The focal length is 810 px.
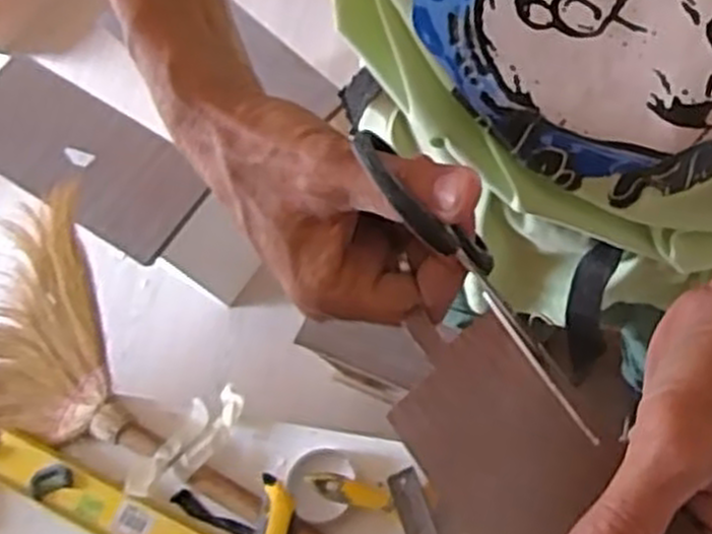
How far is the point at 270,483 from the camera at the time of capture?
3.207 ft

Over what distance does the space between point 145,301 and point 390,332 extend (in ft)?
2.563

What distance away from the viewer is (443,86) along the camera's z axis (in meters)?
0.363

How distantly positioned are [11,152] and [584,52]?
145.4 cm

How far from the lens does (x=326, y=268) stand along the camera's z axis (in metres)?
0.312

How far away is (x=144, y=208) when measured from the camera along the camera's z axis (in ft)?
4.974

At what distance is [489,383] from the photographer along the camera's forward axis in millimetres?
283

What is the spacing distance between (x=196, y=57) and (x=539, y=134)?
0.456 ft

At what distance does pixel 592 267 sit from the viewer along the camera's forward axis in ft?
1.354

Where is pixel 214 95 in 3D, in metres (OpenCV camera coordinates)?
(-0.051, -0.066, 0.324)

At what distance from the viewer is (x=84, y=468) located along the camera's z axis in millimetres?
1068

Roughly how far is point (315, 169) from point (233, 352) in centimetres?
167.4

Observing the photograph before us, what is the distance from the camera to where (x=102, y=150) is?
5.172ft

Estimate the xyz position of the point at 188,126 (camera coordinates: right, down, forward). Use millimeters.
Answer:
(-61, -55, 327)

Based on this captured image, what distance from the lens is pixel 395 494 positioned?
95.8cm

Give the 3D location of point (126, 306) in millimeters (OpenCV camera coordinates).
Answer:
(-486, 78, 1976)
